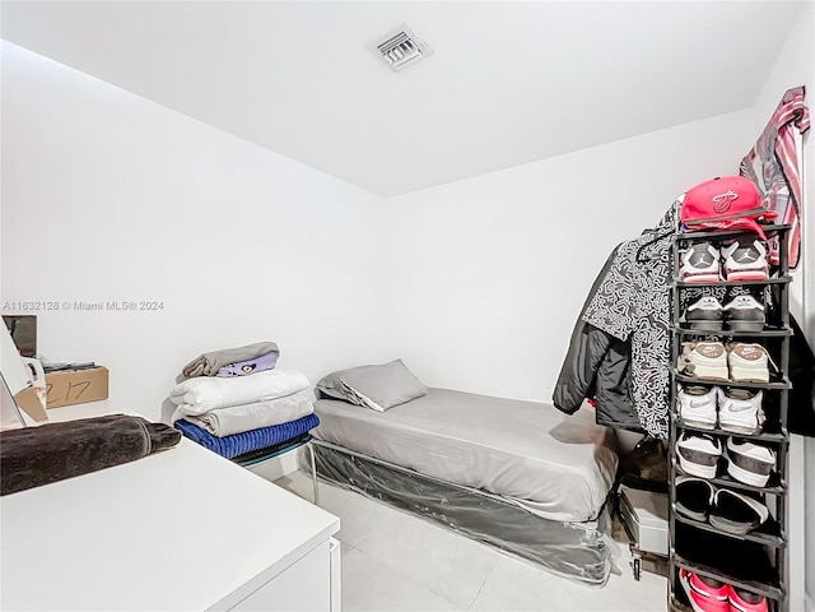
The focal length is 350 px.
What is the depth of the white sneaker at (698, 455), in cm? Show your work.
Edge pixels: (699, 434), (699, 477)
Physical size across the line of sight ≈ 15.6 cm
Size in the image = 477 - 434 = 43 px
Distance from the camera = focal length * physical size / size in the image = 350 * 15.6 / 43 = 127.0 cm
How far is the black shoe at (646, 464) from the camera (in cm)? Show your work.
Edge pixels: (646, 436), (646, 490)
Physical size across the line of sight ≈ 29.3 cm
Size in the image = 490 - 436 = 54 px
Distance from the camera = focal length * physical size / size in the image = 350 * 29.3 / 54 = 189.9 cm
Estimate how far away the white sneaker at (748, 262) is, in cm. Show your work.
Edge pixels: (722, 259), (768, 259)
Physical size across the line of sight ≈ 15.9 cm
Size in the image = 768 - 722 = 46 px
Distance from the camera = focal length * physical size / size in the image = 350 * 15.9 / 46 = 121.0 cm
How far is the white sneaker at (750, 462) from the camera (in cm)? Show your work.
Edge pixels: (725, 455), (775, 455)
Physical size across the line of sight ≈ 17.3 cm
Size in the image = 775 - 725 = 50 px
Distance from the camera = focal length * physical size / size in the image = 350 * 17.3 / 50 = 121.1 cm
